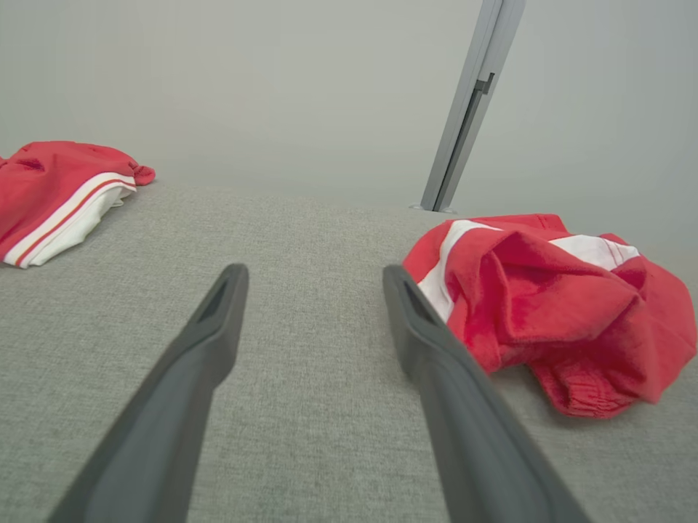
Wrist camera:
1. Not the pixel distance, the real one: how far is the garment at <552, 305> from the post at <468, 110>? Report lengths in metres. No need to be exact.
The direct distance between the garment at <552, 305> and the post at <468, 110> works out to 0.57 m.
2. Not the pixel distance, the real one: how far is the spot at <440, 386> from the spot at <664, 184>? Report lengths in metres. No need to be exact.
The direct distance between the spot at <440, 386> and the spot at <664, 184> works out to 0.93 m.
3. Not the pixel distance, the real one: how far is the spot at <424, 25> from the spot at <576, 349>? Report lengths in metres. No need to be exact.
The direct distance between the spot at <424, 25> and the spot at <576, 349> works out to 0.56 m.
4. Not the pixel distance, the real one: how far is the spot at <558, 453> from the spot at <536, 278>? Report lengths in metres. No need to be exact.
The direct distance between the spot at <558, 453> and the spot at <536, 278> works out to 0.10 m.
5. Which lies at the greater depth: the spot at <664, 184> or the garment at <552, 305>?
Of the spot at <664, 184> and the garment at <552, 305>, the one farther from the camera is the spot at <664, 184>.
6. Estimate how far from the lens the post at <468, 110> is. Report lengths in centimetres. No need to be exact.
The estimated depth of the post at <468, 110> from the camera is 66 cm.
